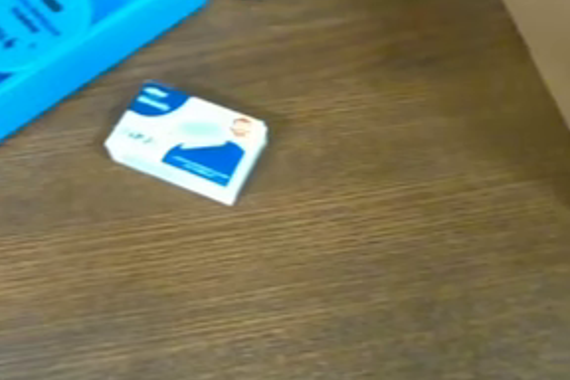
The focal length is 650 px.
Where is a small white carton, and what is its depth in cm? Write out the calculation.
Location: (185, 143)
Edges: (121, 115), (254, 167)
Size in pixels = sqrt((254 - 121)^2 + (167 - 115)^2) = 143 px
Physical size: about 5.4 cm
Depth = focal length * physical size / size in pixels = 650 * 5.4 / 143 = 24.5 cm
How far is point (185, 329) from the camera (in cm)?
20.8
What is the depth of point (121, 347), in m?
0.205
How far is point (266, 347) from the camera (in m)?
0.205
